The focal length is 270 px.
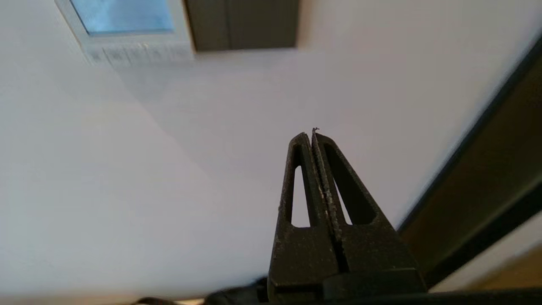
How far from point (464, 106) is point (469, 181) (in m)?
0.141

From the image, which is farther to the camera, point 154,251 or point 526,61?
point 154,251

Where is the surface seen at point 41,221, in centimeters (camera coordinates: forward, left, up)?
(33.9, 29.3, -8.2)

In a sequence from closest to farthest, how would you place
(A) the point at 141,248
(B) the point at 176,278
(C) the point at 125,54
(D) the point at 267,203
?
(C) the point at 125,54 < (D) the point at 267,203 < (A) the point at 141,248 < (B) the point at 176,278

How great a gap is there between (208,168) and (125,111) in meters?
0.101

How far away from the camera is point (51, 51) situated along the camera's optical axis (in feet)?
0.643

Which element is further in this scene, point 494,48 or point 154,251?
point 154,251

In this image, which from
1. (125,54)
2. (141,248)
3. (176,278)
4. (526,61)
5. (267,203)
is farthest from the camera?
(176,278)

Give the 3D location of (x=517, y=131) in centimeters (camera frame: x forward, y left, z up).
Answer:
(30.2, -27.3, 2.8)

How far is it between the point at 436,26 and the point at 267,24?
0.133 metres

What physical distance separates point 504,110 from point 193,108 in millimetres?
311

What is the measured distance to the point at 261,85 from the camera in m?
0.233

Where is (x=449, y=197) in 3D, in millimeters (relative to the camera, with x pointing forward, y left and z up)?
(382, -248, -58)

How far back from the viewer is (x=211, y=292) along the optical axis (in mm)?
556

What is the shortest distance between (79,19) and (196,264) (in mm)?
393

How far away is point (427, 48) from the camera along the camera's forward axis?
0.222 metres

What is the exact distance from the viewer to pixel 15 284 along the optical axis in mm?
451

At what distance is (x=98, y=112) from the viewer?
23.6cm

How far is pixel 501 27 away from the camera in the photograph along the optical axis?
0.215m

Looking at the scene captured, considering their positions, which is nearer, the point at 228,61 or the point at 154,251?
the point at 228,61

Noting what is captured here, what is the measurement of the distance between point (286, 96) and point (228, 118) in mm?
57

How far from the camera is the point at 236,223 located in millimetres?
382

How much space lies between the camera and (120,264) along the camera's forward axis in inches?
17.27
